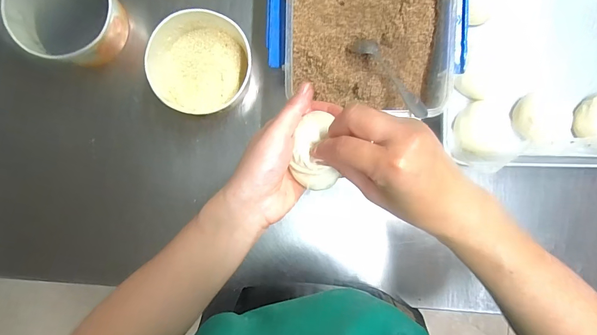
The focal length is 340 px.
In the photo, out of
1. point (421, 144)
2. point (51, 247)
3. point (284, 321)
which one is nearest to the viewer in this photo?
point (421, 144)

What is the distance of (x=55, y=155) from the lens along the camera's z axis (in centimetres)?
50.5

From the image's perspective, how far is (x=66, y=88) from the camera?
486 mm

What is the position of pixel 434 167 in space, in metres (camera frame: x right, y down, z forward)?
(0.094, 0.000, 0.235)

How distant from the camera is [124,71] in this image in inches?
18.80

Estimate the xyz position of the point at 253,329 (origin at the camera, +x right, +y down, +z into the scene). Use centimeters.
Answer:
(-3.9, 14.1, 29.5)

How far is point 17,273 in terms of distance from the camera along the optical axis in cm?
47.4

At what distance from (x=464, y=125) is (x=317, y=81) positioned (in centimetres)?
22.6

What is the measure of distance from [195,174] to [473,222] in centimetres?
37.1

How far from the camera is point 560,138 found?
490 mm

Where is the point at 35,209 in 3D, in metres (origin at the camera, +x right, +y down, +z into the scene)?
(-0.384, 0.061, 0.497)

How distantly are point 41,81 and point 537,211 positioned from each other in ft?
2.450

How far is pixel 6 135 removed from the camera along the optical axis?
49.9 centimetres

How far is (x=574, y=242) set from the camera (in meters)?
0.504

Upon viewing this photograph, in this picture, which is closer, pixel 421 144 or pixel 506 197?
pixel 421 144

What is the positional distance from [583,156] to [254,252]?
488 millimetres

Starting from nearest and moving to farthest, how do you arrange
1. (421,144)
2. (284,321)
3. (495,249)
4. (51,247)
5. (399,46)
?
(421,144) < (495,249) < (284,321) < (399,46) < (51,247)

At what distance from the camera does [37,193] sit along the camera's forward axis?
1.637 feet

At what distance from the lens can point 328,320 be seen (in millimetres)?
283

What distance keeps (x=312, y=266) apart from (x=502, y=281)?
0.279 metres

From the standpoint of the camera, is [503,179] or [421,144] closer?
[421,144]

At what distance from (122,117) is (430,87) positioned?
43.1 cm

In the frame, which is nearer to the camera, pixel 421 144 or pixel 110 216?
pixel 421 144
